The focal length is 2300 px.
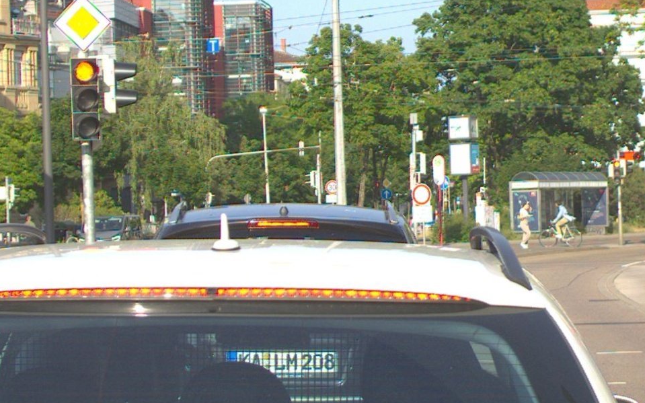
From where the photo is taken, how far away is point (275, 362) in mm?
3520

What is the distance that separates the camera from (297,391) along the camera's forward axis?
3.61 m

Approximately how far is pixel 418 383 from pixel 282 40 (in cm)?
5112

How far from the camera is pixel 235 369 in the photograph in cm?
347

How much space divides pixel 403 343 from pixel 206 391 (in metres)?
0.33

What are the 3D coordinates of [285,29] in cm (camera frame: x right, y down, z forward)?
(-87, -407, 5493)

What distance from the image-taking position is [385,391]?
3510 millimetres

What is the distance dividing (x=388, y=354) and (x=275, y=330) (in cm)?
28

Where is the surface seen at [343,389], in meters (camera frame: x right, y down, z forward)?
(0.03, 0.28, 3.46)

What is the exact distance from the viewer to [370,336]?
12.0 feet

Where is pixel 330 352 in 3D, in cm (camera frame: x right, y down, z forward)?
(1, 23, 353)

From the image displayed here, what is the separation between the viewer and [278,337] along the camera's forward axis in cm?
368

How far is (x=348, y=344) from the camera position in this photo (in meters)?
3.69

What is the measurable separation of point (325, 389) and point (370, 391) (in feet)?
0.58

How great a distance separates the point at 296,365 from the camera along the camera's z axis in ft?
12.1

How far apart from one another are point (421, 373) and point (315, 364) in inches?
7.6

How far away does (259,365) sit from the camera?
3.69 meters
